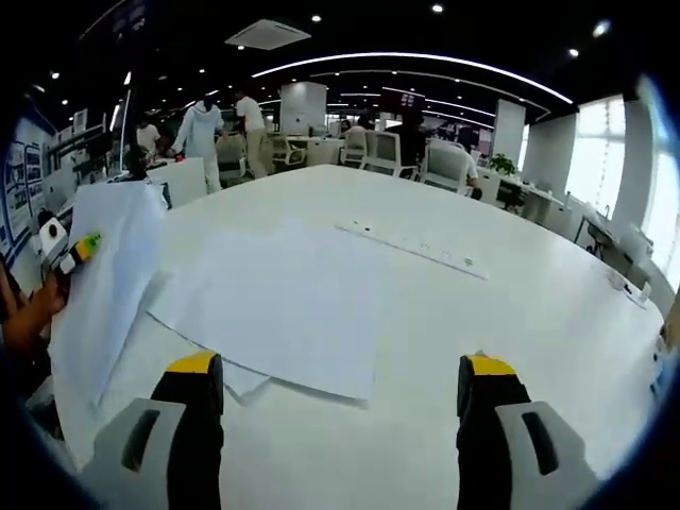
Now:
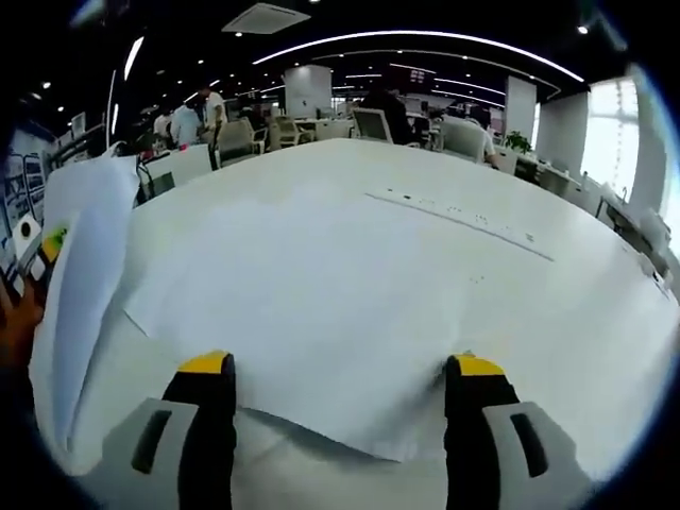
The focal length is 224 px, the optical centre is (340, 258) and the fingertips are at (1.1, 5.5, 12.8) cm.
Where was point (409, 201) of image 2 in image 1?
[382, 237]
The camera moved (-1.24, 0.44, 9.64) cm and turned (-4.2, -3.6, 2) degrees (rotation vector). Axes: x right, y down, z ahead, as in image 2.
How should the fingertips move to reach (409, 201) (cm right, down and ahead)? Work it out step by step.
In image 1: (382, 237)
Lens distortion: too large to triangulate
Estimated depth ≈ 30.4 cm
Right of the camera ≈ 9.9 cm
Down from the camera ≈ -8.2 cm
Offset = (right, down, depth) - fingertips = (9.9, -8.2, 30.4) - (1.1, 5.5, 12.8) = (8.8, -13.7, 17.6) cm
If I closed now, would that point be between the fingertips? no
